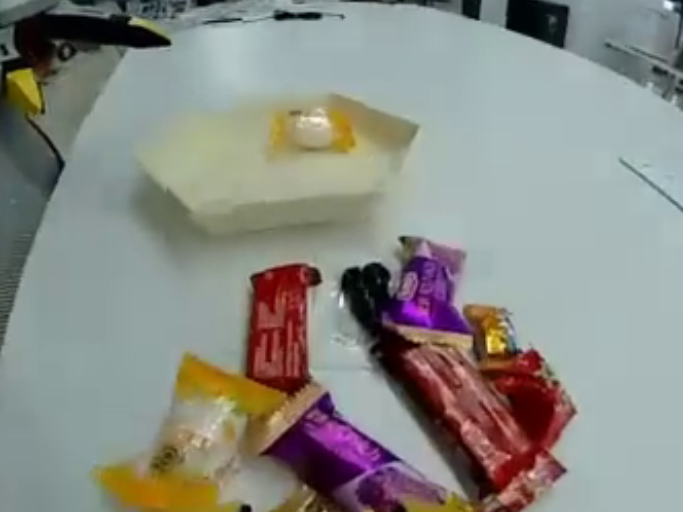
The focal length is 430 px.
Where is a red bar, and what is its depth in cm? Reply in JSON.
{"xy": [276, 323], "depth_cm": 19.9}
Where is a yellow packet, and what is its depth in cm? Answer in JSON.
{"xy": [188, 447], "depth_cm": 14.9}
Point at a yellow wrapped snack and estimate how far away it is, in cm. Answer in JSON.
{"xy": [313, 128], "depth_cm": 33.3}
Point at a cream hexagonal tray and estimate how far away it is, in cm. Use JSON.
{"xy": [212, 186], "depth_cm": 31.0}
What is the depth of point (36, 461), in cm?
15.9
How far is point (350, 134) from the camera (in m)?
0.340
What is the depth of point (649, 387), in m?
0.181
